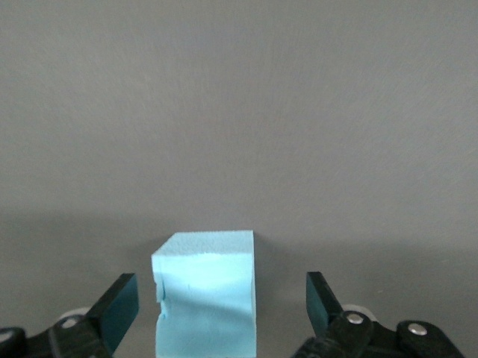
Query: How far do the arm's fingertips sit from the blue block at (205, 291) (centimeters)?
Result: roughly 1.0 centimeters
